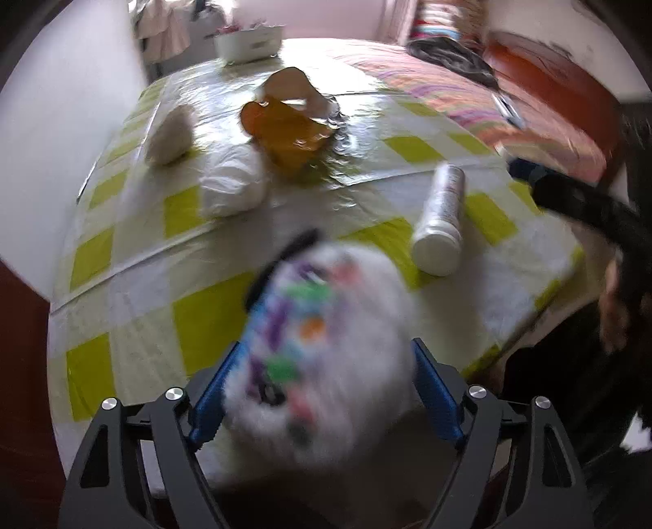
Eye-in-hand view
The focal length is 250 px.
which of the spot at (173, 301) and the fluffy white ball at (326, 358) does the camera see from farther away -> the spot at (173, 301)
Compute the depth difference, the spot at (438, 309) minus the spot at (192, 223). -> -0.028 m
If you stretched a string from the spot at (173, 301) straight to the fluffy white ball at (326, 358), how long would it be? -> 0.109 m
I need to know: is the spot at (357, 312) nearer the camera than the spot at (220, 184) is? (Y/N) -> Y
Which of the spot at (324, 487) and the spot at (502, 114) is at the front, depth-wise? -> the spot at (324, 487)
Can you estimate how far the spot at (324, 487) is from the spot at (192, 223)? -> 0.189 m
